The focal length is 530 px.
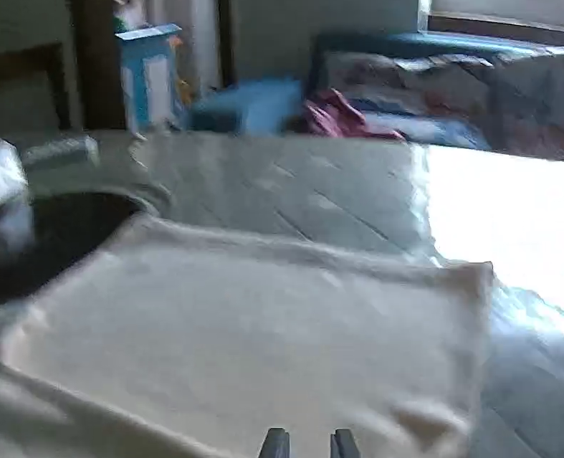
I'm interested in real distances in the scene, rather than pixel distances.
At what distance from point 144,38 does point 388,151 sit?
2872 mm

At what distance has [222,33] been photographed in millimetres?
2165

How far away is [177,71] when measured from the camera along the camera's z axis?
4079mm

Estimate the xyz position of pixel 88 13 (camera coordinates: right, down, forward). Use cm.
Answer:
(-93.5, -107.3, 232.9)

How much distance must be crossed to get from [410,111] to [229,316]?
158.6cm

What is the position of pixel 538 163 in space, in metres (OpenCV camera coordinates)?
(0.303, -0.087, 0.583)

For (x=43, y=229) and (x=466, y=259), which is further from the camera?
(x=43, y=229)

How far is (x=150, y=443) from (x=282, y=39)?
81.22 inches

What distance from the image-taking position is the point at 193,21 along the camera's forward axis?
164.98 inches

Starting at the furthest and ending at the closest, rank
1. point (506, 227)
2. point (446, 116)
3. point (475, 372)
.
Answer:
point (446, 116) > point (506, 227) > point (475, 372)

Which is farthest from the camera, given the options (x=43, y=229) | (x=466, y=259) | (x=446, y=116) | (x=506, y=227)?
(x=446, y=116)

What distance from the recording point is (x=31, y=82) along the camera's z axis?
2469 millimetres

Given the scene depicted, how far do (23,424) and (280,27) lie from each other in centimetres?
206.0

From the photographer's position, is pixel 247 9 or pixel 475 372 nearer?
pixel 475 372

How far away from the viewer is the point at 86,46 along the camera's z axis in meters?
2.374

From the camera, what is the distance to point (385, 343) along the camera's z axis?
282mm

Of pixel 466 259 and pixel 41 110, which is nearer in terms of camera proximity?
pixel 466 259

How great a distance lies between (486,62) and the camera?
5.644ft

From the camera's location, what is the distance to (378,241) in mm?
404

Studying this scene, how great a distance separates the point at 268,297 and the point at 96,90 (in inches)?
97.10

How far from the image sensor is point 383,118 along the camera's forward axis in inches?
66.88

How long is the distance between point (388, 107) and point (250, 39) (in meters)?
0.710

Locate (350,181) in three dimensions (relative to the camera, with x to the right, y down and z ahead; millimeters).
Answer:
(67, -48, 530)
